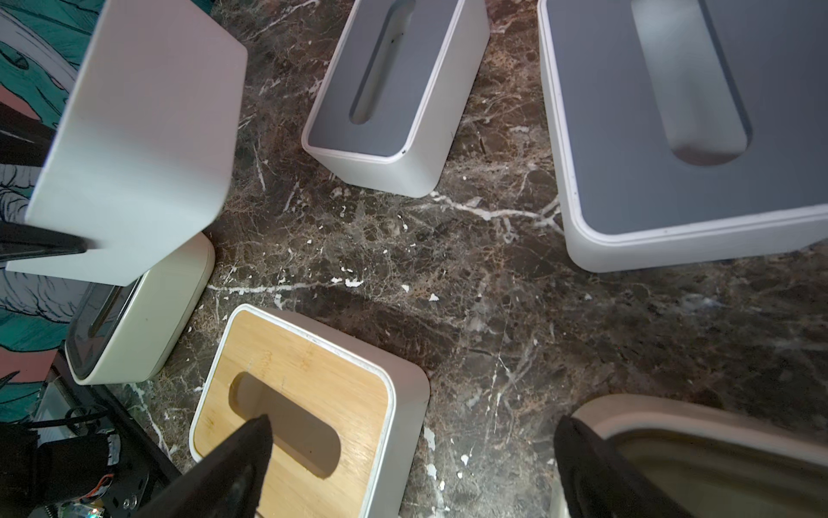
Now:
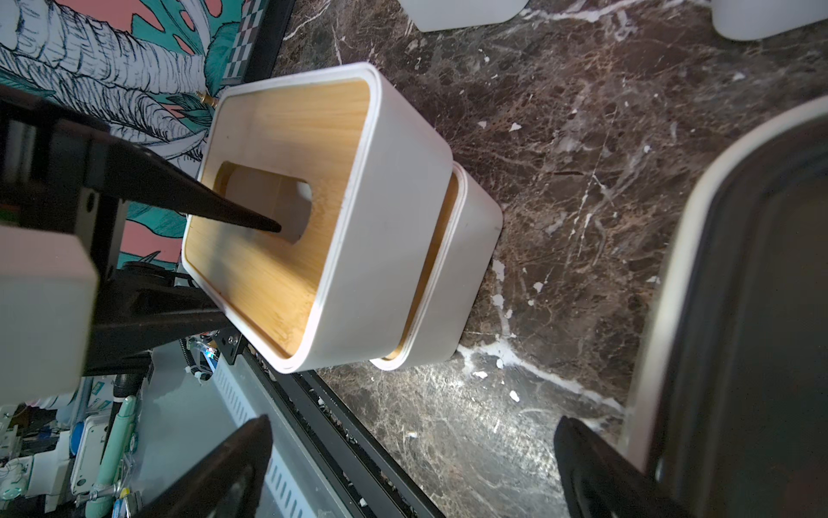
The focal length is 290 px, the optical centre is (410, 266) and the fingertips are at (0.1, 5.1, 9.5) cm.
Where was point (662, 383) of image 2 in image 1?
out of view
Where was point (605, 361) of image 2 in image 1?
out of view
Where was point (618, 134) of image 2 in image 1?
[514, 324]
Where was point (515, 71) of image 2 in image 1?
[430, 245]
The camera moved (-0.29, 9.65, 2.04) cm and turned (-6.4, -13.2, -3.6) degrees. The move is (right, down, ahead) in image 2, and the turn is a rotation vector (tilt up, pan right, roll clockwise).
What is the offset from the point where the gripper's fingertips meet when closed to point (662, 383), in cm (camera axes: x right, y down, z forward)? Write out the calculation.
Match in image 1: out of view, so can't triangulate
Estimated depth ≈ 9.2 cm
Right of the camera ≈ 8.0 cm
Down from the camera ≈ 3.5 cm
Offset = (right, down, depth) - fingertips = (8.0, 3.5, 9.2) - (0.1, 5.1, 9.5) = (7.9, -1.6, -0.3) cm
Is that point where the fingertips would close? no
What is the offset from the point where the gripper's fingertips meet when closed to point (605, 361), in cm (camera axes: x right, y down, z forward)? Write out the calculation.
Match in image 1: out of view, so can't triangulate
Estimated depth ≈ 15.9 cm
Right of the camera ≈ 10.7 cm
Down from the camera ≈ 4.9 cm
Offset = (right, down, depth) - fingertips = (10.7, 4.9, 15.9) - (0.1, 5.1, 9.5) = (10.6, -0.2, 6.4) cm
Is that point where the fingertips would close? no
